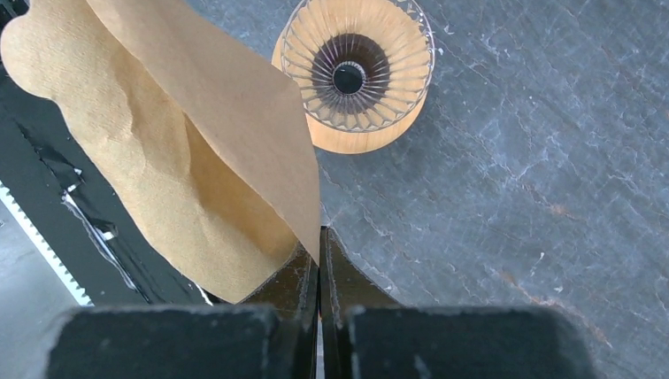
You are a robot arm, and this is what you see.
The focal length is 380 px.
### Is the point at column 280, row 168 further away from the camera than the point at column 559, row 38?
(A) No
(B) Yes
A

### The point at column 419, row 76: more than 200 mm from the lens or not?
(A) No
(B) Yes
B

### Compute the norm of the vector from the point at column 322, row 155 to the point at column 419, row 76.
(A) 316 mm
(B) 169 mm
B

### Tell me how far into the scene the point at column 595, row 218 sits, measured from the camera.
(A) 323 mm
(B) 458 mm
B

